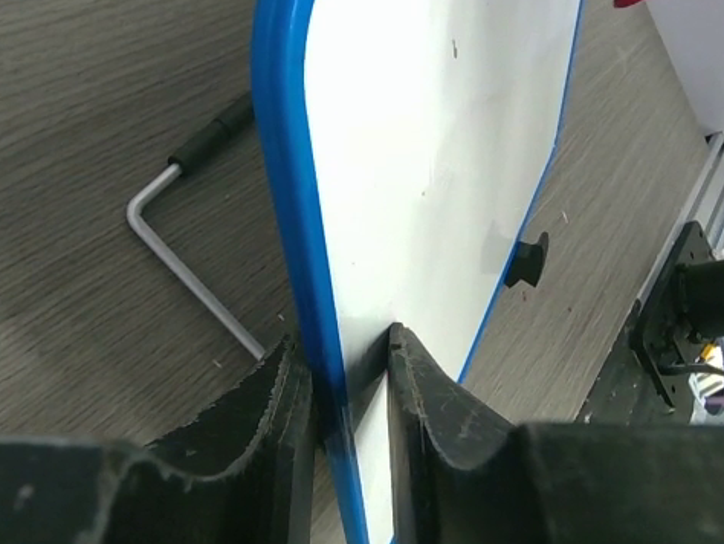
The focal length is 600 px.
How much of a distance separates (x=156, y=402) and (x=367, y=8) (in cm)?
15.6

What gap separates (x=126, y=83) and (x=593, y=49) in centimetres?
42.4

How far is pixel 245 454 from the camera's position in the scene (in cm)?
7.3

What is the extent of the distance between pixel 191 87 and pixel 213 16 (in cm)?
3.9

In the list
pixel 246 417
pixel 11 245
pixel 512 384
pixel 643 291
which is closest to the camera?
pixel 246 417

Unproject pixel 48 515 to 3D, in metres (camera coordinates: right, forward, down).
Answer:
(-0.017, 0.033, 0.013)

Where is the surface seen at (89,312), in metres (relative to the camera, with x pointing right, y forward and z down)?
(-0.090, 0.198, 0.013)

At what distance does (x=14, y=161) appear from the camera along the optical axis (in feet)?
0.629

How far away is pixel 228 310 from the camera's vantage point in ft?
0.754

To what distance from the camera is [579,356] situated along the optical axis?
393 millimetres

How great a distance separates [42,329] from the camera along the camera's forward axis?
0.187 m

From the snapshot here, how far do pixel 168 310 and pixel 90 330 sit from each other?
0.091ft

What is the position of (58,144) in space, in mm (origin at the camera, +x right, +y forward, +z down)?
(-103, 202, -43)

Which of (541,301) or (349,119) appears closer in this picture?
(349,119)

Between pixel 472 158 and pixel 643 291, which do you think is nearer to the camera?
pixel 472 158

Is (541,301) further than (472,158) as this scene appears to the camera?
Yes

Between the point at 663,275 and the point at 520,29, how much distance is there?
0.365m

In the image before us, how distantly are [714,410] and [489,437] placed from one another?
1.745 ft

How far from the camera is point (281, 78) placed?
8.3cm

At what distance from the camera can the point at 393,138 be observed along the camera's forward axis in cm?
12.3

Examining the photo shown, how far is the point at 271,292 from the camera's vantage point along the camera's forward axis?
24.6 cm

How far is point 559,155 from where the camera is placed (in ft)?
1.420

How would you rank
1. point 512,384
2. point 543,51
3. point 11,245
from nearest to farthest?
point 11,245
point 543,51
point 512,384
